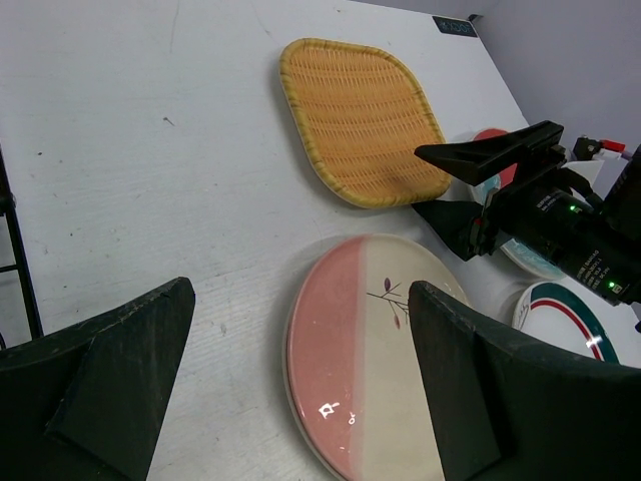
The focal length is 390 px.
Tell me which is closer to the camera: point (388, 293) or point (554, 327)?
point (388, 293)

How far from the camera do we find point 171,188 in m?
0.309

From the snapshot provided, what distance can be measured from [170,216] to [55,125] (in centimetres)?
10.3

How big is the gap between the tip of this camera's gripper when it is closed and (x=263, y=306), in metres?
0.168

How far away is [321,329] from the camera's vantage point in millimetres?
304

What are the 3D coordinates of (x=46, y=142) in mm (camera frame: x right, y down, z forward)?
(-189, -72, 275)

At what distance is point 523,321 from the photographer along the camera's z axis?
44.8 centimetres

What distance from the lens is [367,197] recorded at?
373 mm

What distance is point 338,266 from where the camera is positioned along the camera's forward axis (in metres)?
0.331

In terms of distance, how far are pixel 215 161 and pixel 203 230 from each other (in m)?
0.066

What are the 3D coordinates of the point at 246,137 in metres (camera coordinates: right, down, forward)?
(-0.061, -0.098, 0.362)

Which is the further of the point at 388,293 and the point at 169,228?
the point at 388,293

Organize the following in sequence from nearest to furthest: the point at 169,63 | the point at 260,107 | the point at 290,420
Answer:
the point at 290,420, the point at 169,63, the point at 260,107

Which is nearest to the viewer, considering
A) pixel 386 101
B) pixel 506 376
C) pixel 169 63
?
pixel 506 376

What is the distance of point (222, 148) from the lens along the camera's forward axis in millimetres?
345

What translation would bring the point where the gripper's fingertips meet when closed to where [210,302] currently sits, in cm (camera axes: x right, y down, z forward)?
(-7.1, 2.6, 14.3)

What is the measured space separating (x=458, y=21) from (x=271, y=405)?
2.252 feet

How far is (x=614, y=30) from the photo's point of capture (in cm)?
58.9

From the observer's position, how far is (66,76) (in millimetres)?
299

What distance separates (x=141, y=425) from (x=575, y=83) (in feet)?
2.562

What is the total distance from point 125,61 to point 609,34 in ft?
2.251

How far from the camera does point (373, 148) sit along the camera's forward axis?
1.399ft

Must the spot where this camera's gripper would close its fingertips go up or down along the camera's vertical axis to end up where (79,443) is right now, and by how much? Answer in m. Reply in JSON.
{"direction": "down", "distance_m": 0.024}

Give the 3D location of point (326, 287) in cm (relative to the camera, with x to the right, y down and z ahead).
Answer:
(1.0, 3.5, 31.8)

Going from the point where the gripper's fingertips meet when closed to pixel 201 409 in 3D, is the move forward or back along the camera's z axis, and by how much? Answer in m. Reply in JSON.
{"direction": "forward", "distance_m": 0.114}

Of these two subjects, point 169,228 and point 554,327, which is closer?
point 169,228

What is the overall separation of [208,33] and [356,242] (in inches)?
9.91
